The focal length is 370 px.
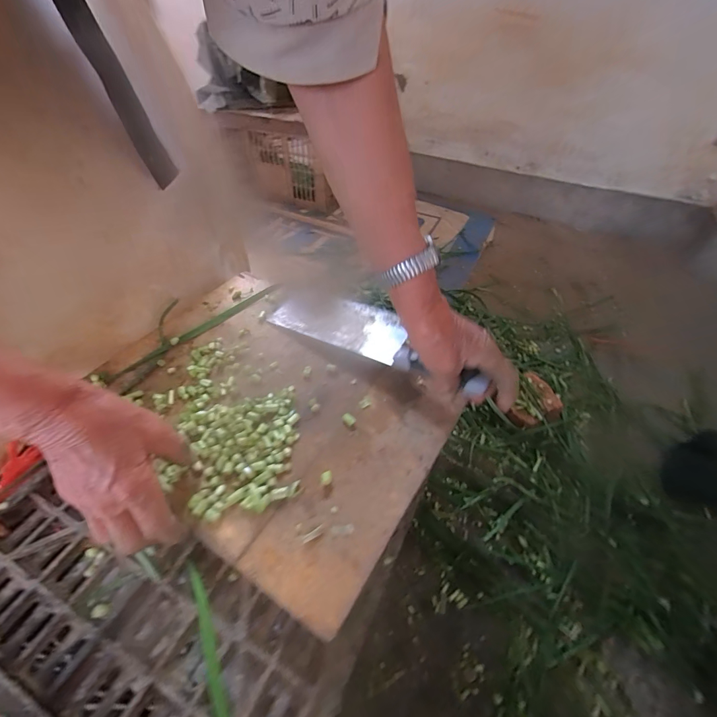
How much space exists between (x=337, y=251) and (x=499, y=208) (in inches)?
23.24

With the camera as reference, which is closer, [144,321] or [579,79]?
[144,321]

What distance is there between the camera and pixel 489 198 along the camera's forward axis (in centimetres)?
126.8

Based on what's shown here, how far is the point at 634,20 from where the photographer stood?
76.9 cm

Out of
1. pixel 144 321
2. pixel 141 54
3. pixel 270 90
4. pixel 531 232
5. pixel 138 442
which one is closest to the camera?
pixel 138 442

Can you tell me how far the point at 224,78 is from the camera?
3.684 ft

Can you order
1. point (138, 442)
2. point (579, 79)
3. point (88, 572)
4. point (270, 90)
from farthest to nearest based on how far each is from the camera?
point (270, 90) → point (579, 79) → point (88, 572) → point (138, 442)

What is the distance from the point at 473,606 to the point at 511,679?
0.09 m

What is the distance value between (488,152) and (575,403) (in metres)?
0.88

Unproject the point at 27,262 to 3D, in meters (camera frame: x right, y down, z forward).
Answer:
(-0.289, -0.084, 0.321)

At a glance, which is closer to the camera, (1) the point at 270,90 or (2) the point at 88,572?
(2) the point at 88,572

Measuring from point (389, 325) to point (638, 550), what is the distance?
0.53 metres

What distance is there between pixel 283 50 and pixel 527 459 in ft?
2.26

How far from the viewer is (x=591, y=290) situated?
3.292 ft

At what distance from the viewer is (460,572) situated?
0.55m

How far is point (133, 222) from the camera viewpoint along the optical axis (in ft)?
1.27

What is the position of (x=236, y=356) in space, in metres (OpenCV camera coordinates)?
(-0.141, -0.002, 0.427)

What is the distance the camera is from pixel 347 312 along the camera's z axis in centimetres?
48.1

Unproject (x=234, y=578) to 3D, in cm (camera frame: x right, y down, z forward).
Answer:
(-10.2, 18.1, 30.3)

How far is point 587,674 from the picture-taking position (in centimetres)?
47.9

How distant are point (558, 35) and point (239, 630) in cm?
134.0

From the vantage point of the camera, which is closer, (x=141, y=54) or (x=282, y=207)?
(x=141, y=54)

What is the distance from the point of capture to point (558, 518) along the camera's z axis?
60.1 cm
